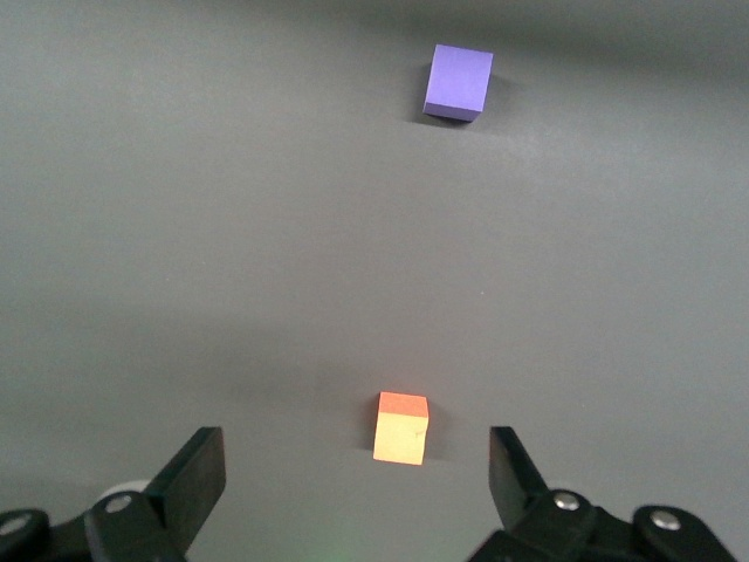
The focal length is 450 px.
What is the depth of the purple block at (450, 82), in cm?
47.2
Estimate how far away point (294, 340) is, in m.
0.588
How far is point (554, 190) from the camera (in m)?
0.542
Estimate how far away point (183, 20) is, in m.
0.529
